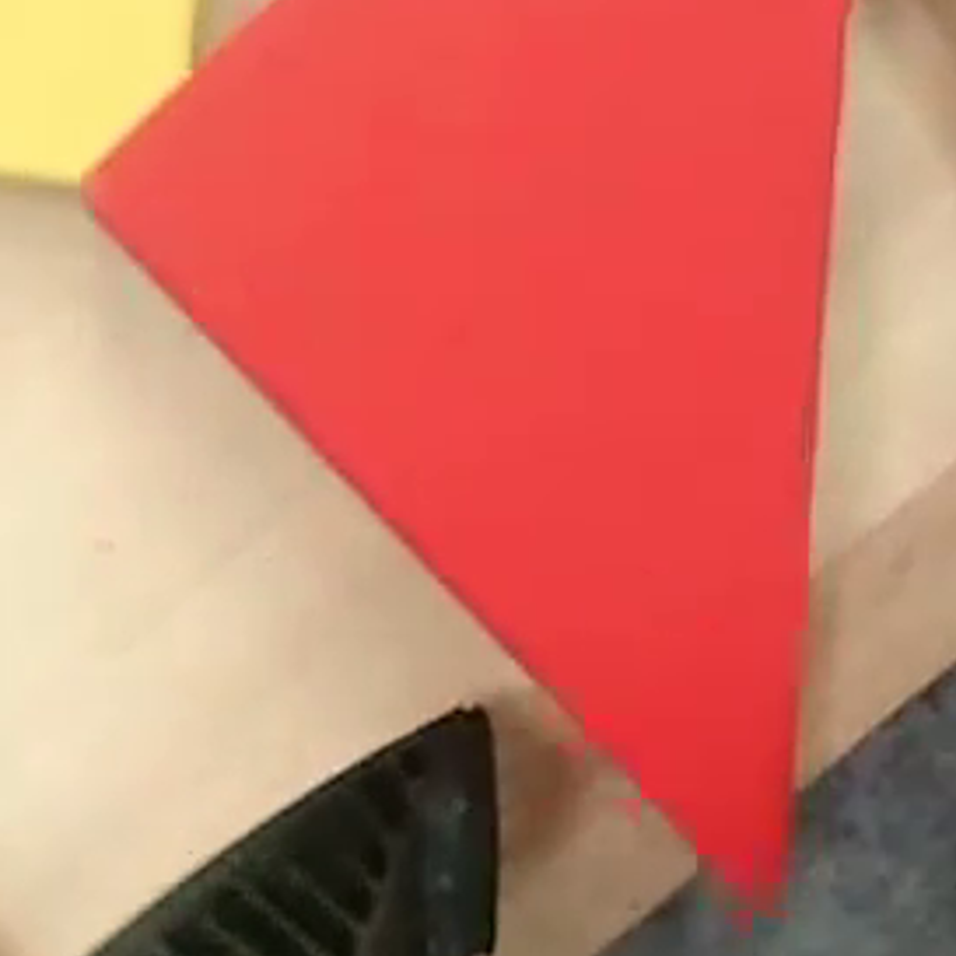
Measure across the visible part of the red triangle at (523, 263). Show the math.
Actual size ≈ 4.6 cm
Edges: (116, 233), (822, 286)
Size in pixels = √((822 − 116)² + (286 − 233)²) = 708 px
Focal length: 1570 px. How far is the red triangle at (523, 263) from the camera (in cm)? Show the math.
Depth = focal length × actual size ÷ size in pixels = 1570 × 4.6 ÷ 708 = 10.2 cm
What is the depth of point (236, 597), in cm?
11.7
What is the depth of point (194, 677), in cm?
11.7
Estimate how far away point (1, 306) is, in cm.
11.1
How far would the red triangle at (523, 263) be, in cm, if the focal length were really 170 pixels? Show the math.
Depth = focal length × actual size ÷ size in pixels = 170 × 4.6 ÷ 708 = 1.1 cm
